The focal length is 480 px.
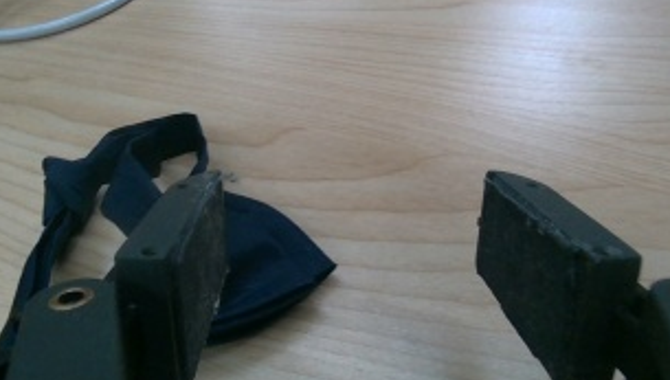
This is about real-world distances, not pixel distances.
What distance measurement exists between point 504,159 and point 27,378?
0.494 feet

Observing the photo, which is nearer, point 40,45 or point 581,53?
point 581,53

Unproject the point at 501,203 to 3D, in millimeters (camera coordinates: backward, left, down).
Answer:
(-93, -32, 2)

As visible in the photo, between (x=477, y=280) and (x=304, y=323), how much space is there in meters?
0.052

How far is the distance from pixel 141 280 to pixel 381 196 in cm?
10.3

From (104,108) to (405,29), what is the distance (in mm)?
136

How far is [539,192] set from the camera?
9.0 cm

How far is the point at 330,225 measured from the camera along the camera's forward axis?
156 millimetres

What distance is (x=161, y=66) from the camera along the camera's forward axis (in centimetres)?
21.2

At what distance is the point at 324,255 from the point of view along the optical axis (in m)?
0.142

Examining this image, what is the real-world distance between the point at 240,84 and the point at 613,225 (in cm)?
14.6

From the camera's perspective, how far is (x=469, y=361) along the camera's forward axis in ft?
0.418

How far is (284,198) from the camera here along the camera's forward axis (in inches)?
6.42

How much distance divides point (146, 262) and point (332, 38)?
168 mm

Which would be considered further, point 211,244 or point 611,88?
point 611,88

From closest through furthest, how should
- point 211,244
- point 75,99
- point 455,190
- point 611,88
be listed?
point 211,244, point 455,190, point 611,88, point 75,99

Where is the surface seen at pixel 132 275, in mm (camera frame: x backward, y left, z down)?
(-68, 29, 12)

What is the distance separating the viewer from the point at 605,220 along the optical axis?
0.491 ft

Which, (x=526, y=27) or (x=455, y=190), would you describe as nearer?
(x=455, y=190)

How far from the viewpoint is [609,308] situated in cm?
7.2

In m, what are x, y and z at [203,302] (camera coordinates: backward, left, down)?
(-0.082, 0.023, 0.019)

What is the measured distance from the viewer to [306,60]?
0.678 feet

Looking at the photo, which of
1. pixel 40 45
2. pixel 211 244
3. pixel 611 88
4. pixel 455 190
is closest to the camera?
pixel 211 244
